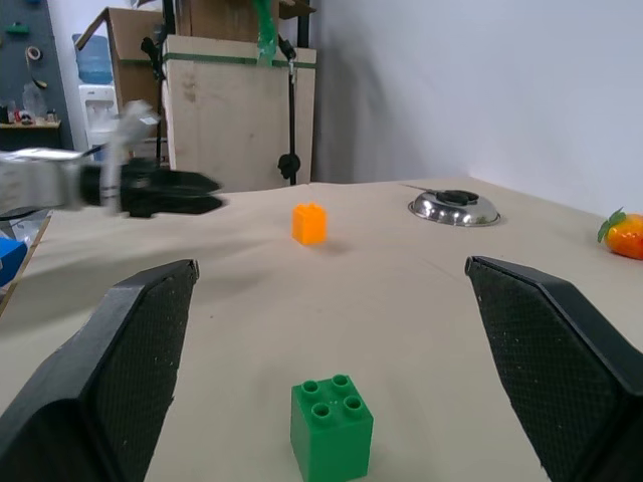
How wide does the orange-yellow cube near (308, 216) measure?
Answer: 0.043m
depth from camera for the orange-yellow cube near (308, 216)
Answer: 0.485m
